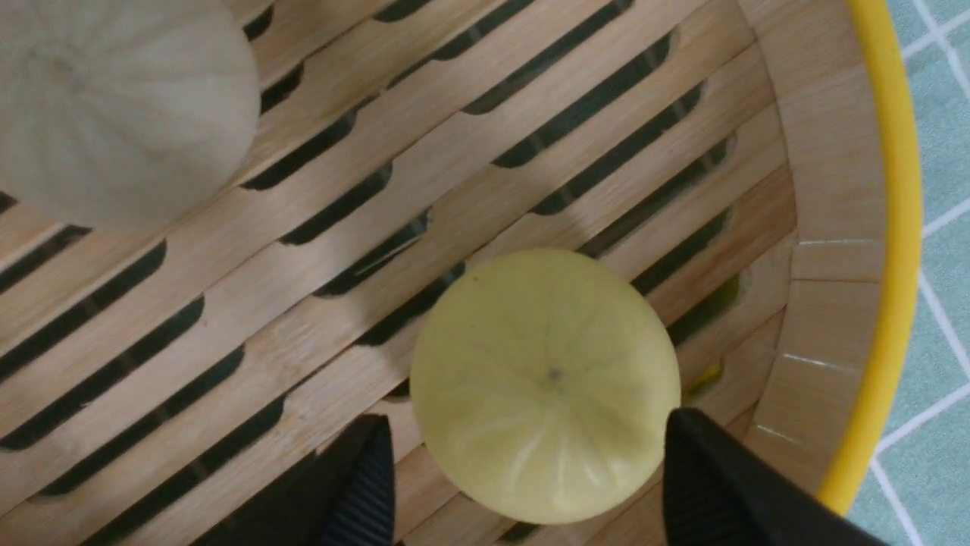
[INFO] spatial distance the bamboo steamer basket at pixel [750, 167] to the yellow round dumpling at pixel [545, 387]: 8.4 cm
